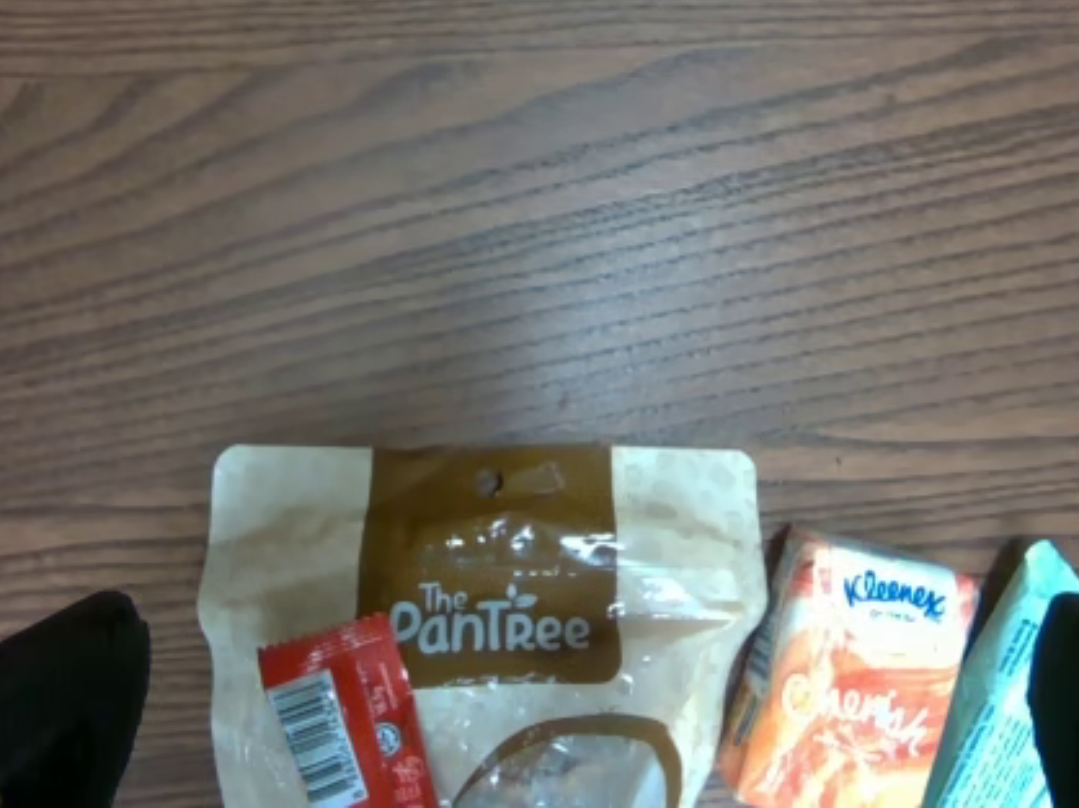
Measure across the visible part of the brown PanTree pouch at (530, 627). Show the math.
Actual size ≈ 14.9 cm
Edges: (205, 627), (752, 627)
Apparent size = 752 − 205 = 547 px
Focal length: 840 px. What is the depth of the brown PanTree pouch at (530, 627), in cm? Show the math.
Depth = focal length × actual size ÷ apparent size = 840 × 14.9 ÷ 547 = 22.9 cm
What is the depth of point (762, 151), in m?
0.259
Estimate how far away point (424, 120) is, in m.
0.249
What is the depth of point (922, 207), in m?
0.263
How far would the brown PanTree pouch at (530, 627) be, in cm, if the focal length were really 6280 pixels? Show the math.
Depth = focal length × actual size ÷ apparent size = 6280 × 14.9 ÷ 547 = 171.1 cm
